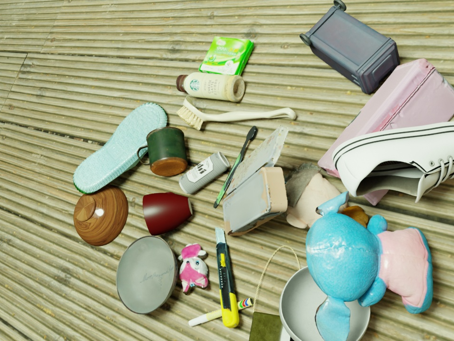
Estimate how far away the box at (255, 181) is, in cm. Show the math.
Edges: (286, 128), (228, 234)
Actual size across the view ~ 21.3 cm
Size in pixels = sqrt((286 - 228)**2 + (234 - 128)**2) = 121 px
Focal length ~ 430 px
Depth = focal length * actual size / size in pixels = 430 * 21.3 / 121 = 75.7 cm
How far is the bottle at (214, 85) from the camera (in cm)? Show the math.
Edges: (175, 83), (245, 89)
Actual size across the view ~ 15.6 cm
Size in pixels = sqrt((245 - 175)**2 + (89 - 83)**2) = 70 px
Depth = focal length * actual size / size in pixels = 430 * 15.6 / 70 = 95.8 cm
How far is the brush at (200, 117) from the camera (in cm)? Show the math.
Edges: (181, 106), (295, 119)
Actual size across the view ~ 24.2 cm
Size in pixels = sqrt((295 - 181)**2 + (119 - 106)**2) = 115 px
Depth = focal length * actual size / size in pixels = 430 * 24.2 / 115 = 90.5 cm
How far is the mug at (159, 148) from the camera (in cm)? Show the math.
Edges: (137, 152), (186, 152)
Actual size across the view ~ 10.7 cm
Size in pixels = 186 - 137 = 49 px
Depth = focal length * actual size / size in pixels = 430 * 10.7 / 49 = 93.9 cm
